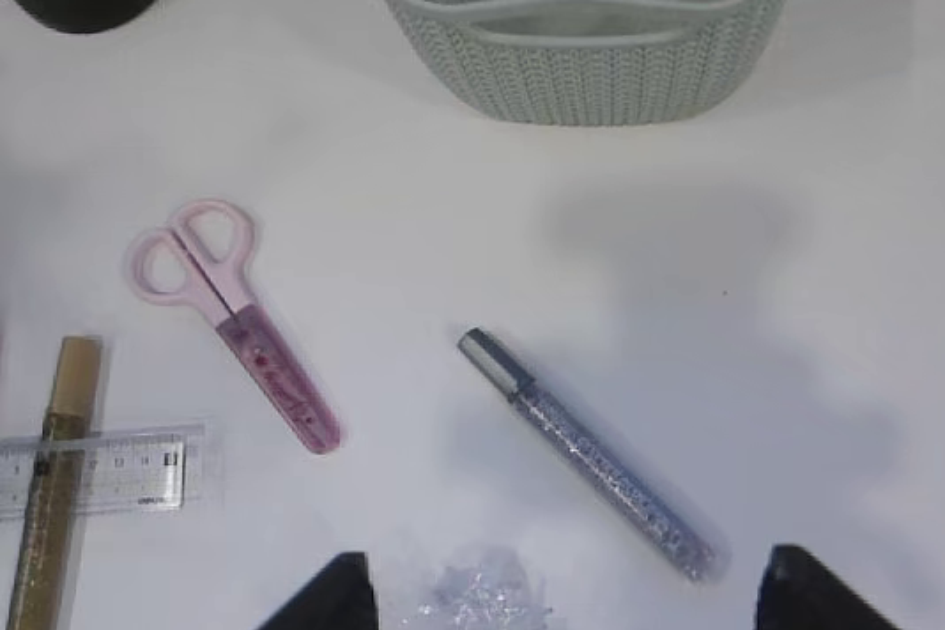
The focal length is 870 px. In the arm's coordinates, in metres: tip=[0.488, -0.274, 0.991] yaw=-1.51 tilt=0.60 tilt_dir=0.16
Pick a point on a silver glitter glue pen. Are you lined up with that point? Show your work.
Silver glitter glue pen: pixel (593, 453)
Going straight down, the gripper lands at: (592, 551)
Gap right in the image ≈ 0.002 m
Gap up in the image ≈ 0.035 m
Image right, in the arm's axes = (cos(yaw), sin(yaw)) = (cos(-1.51), sin(-1.51)) = (0.061, -0.998)
Image up, in the arm's axes = (-sin(yaw), cos(yaw)) = (0.998, 0.061)
Move = gap right × image right + gap up × image up = 0.002 × (0.061, -0.998) + 0.035 × (0.998, 0.061) = (0.035, 0.000) m
New position = tip + move = (0.488, -0.274) + (0.035, 0.000) = (0.523, -0.274) m
Length of the move = √(0.035² + 0.000²) = 0.035 m
Lined up (within 0.02 m)? 0.035 ≥ 0.02, so no
